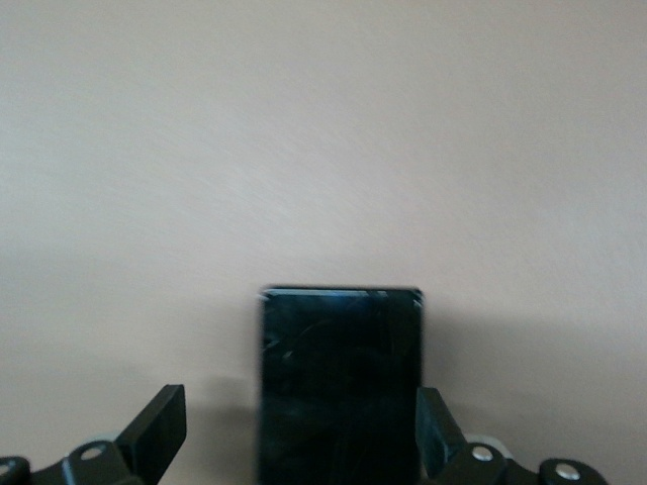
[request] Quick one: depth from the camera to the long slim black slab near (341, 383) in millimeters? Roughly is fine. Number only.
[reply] 156
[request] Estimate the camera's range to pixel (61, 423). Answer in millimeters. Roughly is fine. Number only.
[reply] 183
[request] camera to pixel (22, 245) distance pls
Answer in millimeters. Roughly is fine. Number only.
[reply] 187
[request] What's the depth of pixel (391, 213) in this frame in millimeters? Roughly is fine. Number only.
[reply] 180
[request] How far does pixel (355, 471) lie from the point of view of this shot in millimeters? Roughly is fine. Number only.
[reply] 155
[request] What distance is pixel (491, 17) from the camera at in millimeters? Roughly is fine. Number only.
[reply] 181
